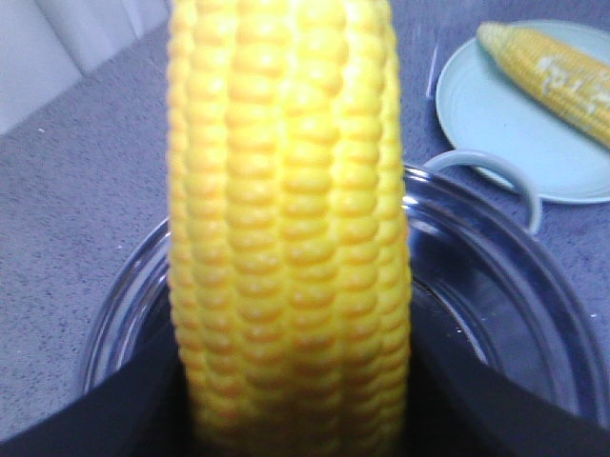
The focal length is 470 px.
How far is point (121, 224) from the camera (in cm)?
41.8
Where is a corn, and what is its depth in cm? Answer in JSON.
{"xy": [291, 275], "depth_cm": 7.7}
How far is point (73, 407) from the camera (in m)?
0.07
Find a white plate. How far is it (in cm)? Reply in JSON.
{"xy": [486, 114], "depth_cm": 42.8}
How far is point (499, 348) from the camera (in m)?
0.24
